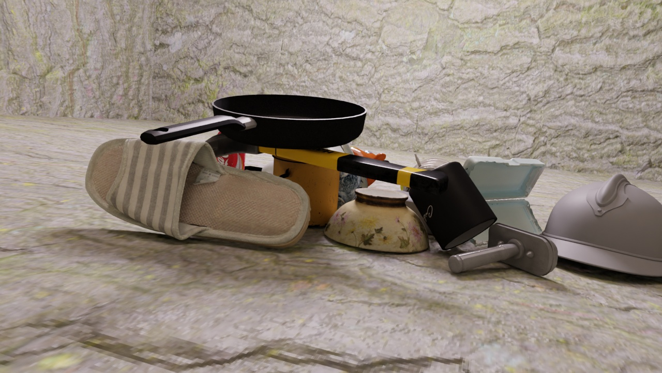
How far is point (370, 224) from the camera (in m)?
0.607
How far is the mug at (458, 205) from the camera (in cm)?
62.8
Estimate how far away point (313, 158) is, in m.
0.570
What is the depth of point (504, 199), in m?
0.671
